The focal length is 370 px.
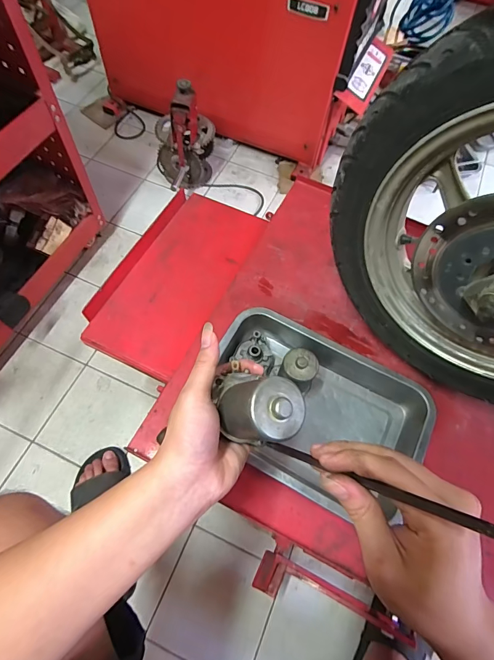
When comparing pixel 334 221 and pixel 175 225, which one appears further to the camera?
pixel 175 225

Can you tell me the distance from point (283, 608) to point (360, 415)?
442 millimetres

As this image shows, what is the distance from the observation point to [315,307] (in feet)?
2.061

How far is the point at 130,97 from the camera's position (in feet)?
4.167

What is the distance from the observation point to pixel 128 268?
63.4cm

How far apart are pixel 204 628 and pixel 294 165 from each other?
48.43 inches

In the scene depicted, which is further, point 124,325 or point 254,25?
point 254,25

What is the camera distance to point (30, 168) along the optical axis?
90.2 cm

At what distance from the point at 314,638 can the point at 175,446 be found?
2.138 ft

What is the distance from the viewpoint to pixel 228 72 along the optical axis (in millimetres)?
1170

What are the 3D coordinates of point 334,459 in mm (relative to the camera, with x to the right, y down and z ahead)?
(59, 88, 254)

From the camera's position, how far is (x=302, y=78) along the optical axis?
100.8 cm

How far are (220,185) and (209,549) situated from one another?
0.977 metres

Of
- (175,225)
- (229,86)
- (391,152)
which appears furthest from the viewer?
(229,86)

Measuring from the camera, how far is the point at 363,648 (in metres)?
0.671

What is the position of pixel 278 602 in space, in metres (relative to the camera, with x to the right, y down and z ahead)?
(0.060, 0.517, 0.709)

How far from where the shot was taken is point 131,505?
0.272 metres

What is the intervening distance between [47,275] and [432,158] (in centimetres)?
86.7

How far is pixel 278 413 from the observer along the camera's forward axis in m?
0.276

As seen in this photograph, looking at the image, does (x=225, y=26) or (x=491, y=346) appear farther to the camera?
(x=225, y=26)

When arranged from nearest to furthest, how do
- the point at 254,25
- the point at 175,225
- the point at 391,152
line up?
the point at 391,152, the point at 175,225, the point at 254,25

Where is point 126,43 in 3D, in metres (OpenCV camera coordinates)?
(-0.373, -0.886, 1.154)

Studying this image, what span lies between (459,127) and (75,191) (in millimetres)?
848
